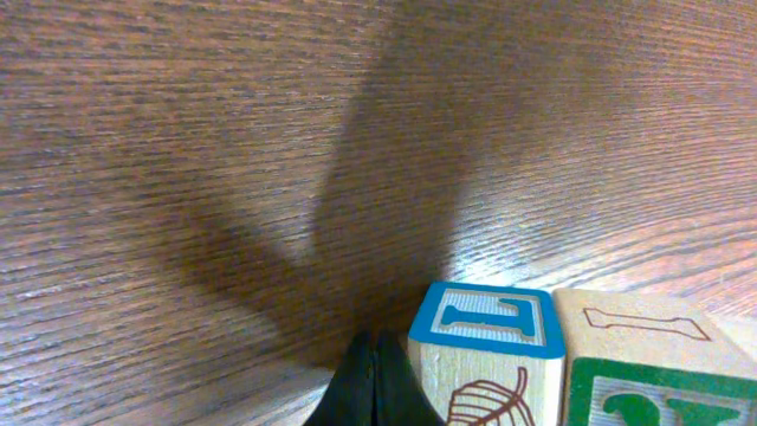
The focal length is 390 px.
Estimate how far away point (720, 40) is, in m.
0.151
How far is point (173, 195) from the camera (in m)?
0.073
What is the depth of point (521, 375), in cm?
7.3
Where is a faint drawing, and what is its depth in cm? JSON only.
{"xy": [485, 404], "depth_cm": 7.6}
